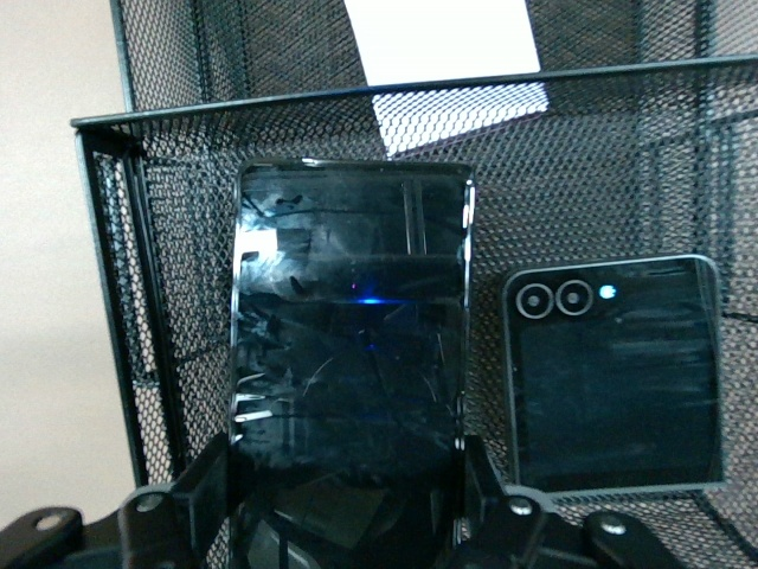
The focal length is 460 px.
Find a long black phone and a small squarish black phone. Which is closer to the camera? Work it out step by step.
Long black phone: at (349, 320), depth ~ 13.2 cm
Small squarish black phone: at (615, 375), depth ~ 15.5 cm
Depths: 13.2 < 15.5
Answer: long black phone
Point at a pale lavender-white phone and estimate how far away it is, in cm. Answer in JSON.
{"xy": [444, 43], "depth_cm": 19.9}
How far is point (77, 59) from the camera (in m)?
0.291
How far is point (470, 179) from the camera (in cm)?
13.1
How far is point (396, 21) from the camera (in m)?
0.199
